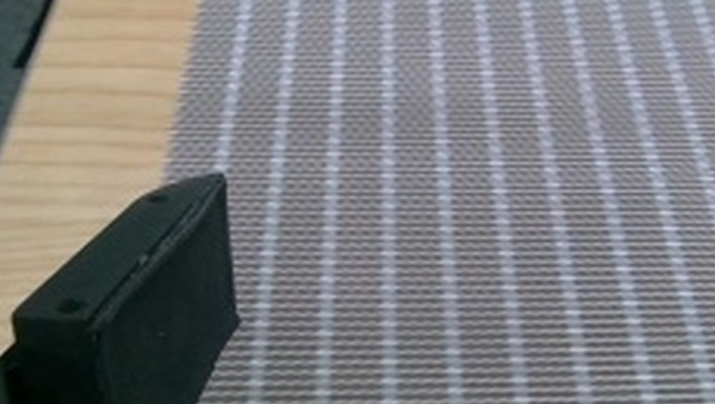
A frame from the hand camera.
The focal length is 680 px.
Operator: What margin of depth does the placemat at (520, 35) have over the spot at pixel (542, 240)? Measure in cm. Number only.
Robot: 3.0
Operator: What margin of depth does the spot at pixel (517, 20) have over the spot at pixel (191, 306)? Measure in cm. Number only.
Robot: 9.4
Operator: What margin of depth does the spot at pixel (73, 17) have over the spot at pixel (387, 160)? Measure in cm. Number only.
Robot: 2.6
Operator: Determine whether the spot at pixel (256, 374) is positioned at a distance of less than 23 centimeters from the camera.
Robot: Yes.
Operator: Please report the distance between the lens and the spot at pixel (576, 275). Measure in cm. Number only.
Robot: 14.2
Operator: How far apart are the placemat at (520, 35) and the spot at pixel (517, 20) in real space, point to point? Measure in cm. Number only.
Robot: 0.6
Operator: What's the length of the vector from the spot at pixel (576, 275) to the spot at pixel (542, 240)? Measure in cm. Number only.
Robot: 1.1
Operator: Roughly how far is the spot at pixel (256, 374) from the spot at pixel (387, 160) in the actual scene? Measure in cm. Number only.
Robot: 5.6
